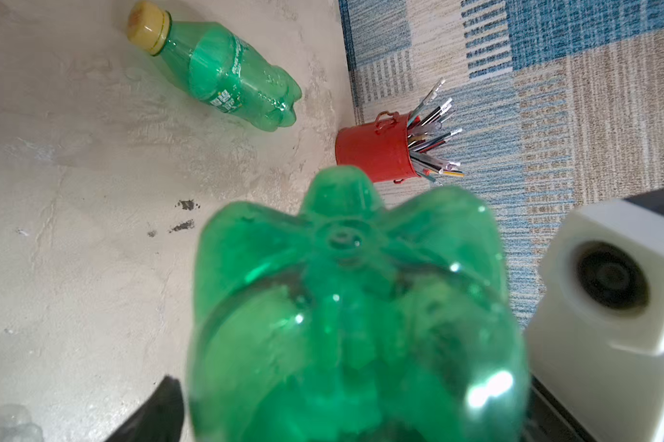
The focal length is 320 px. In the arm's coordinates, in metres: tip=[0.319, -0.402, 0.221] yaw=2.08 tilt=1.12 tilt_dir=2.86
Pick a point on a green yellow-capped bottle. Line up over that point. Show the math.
Green yellow-capped bottle: at (219, 68)
Where the gripper would land: (53, 337)
Gap right in the image ~ 0.061 m
Gap up in the image ~ 0.190 m
Image right, in the arm's axes = (cos(yaw), sin(yaw)) = (cos(2.08), sin(2.08)) = (-0.487, 0.873)
Image up, in the arm's axes = (-sin(yaw), cos(yaw)) = (-0.873, -0.487)
Move = gap right * image right + gap up * image up = 0.061 * (-0.487, 0.873) + 0.190 * (-0.873, -0.487) = (-0.196, -0.039) m
Goal = tip + move = (0.319, -0.402) + (-0.196, -0.039) = (0.123, -0.441) m
Length of the move = sqrt((-0.196)**2 + (-0.039)**2) = 0.200 m
Already lined up (within 0.02 m)? 0.200 >= 0.02, so no
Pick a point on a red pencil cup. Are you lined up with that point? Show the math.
Red pencil cup: at (373, 144)
Where the gripper would land: (53, 337)
Gap right in the image ~ 0.320 m
Gap up in the image ~ 0.219 m
Image right, in the arm's axes = (cos(yaw), sin(yaw)) = (cos(2.08), sin(2.08)) = (-0.487, 0.873)
Image up, in the arm's axes = (-sin(yaw), cos(yaw)) = (-0.873, -0.487)
Move = gap right * image right + gap up * image up = 0.320 * (-0.487, 0.873) + 0.219 * (-0.873, -0.487) = (-0.347, 0.173) m
Goal = tip + move = (0.319, -0.402) + (-0.347, 0.173) = (-0.028, -0.229) m
Length of the move = sqrt((-0.347)**2 + 0.173**2) = 0.388 m
Lined up (within 0.02 m)? 0.388 >= 0.02, so no
